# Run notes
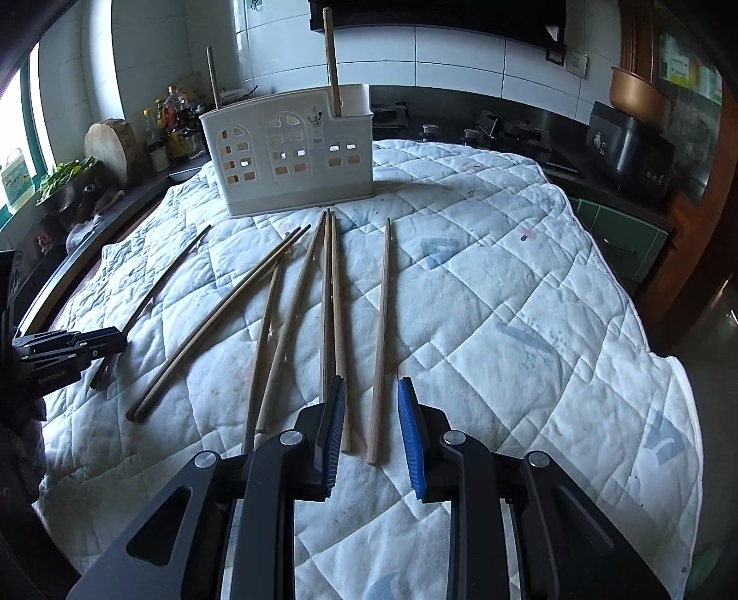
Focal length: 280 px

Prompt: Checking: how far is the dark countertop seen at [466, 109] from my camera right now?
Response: 31.9 inches.

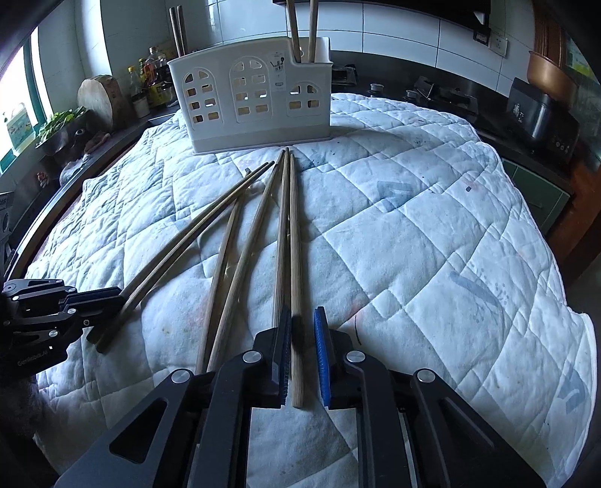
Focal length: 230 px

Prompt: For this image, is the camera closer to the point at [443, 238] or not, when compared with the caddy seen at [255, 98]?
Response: Yes.

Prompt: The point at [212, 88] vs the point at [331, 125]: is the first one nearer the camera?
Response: Yes.

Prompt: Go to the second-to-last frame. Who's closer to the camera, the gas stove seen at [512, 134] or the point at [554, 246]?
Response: The point at [554, 246].

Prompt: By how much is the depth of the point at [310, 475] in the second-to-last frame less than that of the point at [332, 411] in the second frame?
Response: 1.4 inches.

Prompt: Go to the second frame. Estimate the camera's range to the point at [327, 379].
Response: 2.9 inches.

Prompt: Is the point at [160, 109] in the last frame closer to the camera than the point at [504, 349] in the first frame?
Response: No.

